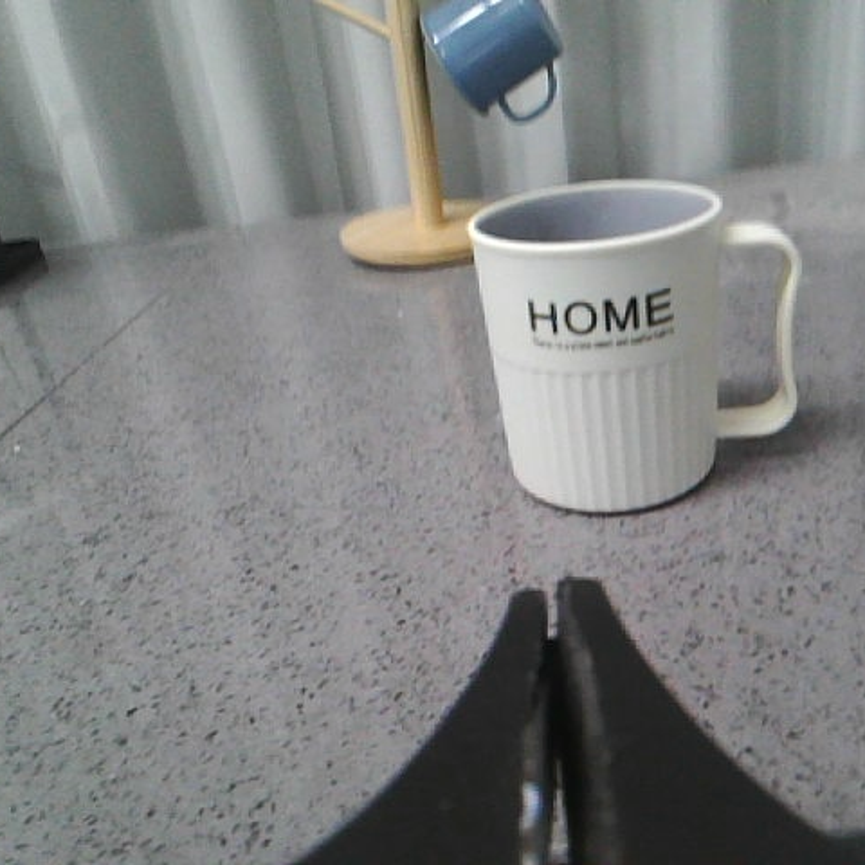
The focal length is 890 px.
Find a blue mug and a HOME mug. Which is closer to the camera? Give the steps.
Blue mug: at (494, 56), depth ≈ 55.5 cm
HOME mug: at (602, 354), depth ≈ 27.2 cm
Comparison: 27.2 < 55.5
Closer: HOME mug
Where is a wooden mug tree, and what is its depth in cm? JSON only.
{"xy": [409, 218], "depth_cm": 65.5}
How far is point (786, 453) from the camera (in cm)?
32.8
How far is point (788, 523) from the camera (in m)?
0.288
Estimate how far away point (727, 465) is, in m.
0.324
